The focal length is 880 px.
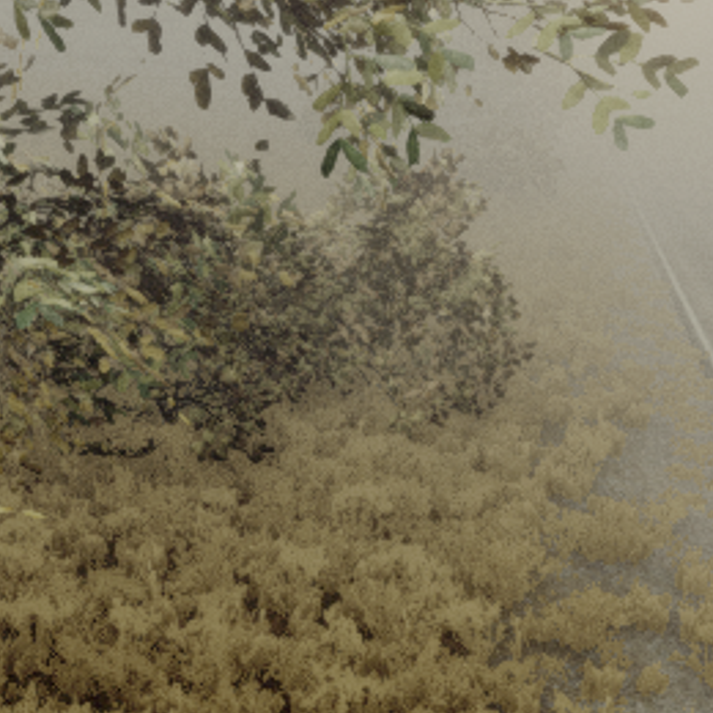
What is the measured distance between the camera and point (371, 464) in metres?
11.2

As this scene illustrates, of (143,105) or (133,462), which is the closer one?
(133,462)

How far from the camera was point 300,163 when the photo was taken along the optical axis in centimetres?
3389

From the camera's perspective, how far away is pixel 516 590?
8.88 meters

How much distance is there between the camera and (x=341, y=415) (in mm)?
12316

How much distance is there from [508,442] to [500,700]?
203 inches

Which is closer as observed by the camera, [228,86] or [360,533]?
[360,533]

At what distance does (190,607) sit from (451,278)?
6191 millimetres

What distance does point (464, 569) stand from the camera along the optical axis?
29.7ft

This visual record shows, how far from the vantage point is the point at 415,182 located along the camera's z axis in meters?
12.4

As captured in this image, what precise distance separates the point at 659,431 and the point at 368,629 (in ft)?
25.0

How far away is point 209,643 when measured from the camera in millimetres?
7200

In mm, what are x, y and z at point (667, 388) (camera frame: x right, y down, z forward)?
(5812, 630, 15753)

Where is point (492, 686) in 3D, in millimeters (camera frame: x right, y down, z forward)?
(1240, 3016, 7563)

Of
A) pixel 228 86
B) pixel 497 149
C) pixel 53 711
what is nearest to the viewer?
pixel 53 711

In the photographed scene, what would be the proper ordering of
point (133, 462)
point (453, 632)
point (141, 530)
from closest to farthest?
point (453, 632) → point (141, 530) → point (133, 462)

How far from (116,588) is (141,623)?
1.30m

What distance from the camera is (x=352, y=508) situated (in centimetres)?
985

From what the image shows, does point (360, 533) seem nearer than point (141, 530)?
No

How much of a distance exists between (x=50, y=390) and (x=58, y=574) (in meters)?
1.58

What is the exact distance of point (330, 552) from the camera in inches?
345
